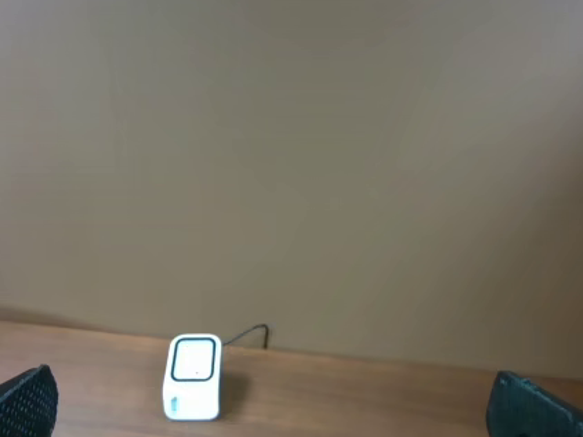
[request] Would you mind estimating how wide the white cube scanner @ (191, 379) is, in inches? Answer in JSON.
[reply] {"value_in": 3.5}
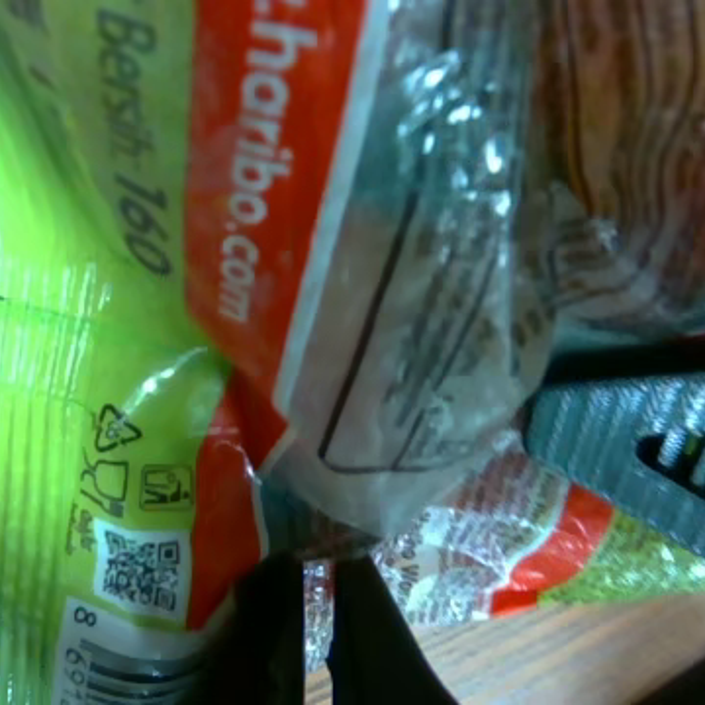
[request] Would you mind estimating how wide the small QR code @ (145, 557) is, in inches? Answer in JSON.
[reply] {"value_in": 0.5}
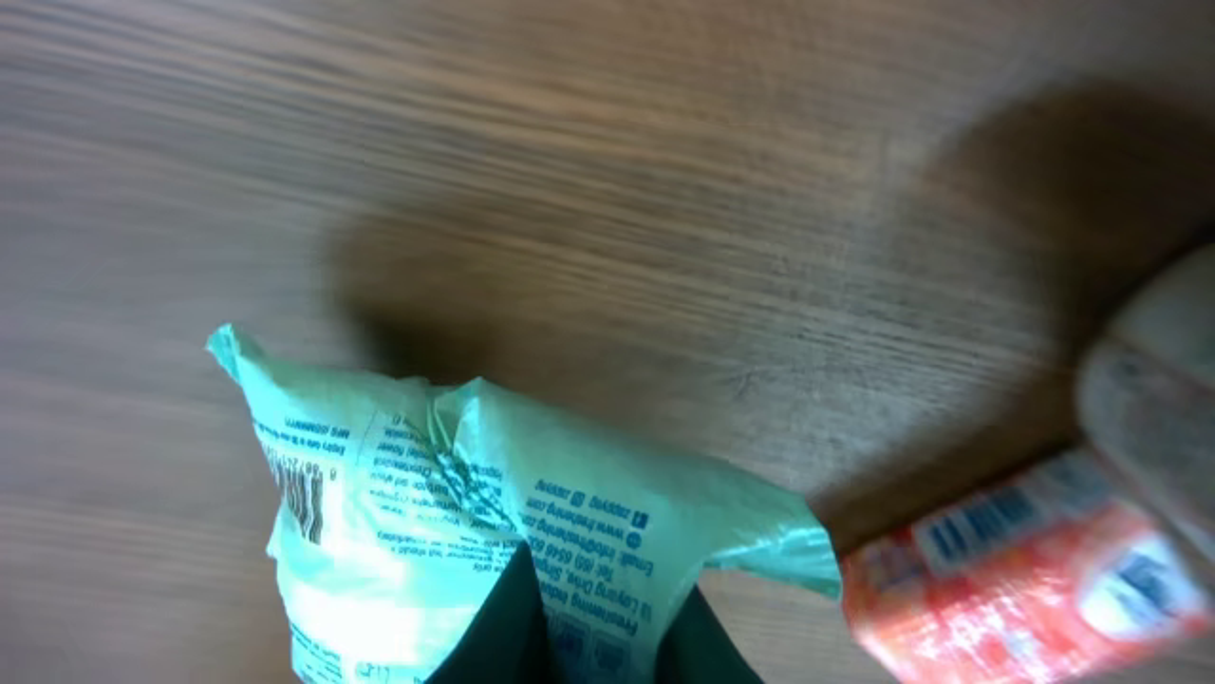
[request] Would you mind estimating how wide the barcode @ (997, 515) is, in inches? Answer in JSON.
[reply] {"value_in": 0.5}
